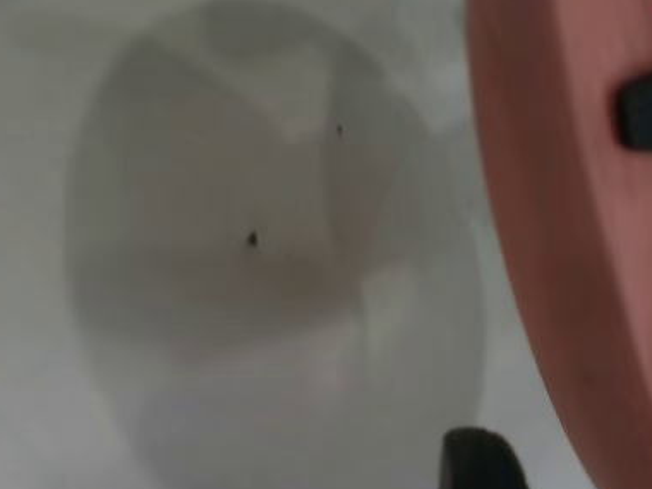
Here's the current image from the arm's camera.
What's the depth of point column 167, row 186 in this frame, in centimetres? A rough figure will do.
35 centimetres.
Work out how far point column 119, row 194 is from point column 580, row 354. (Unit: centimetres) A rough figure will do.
18 centimetres.
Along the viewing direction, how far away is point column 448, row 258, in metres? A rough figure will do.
0.43 metres.
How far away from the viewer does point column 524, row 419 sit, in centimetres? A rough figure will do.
44 centimetres.
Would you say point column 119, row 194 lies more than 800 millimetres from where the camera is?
No.
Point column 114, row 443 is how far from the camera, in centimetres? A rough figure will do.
32 centimetres.
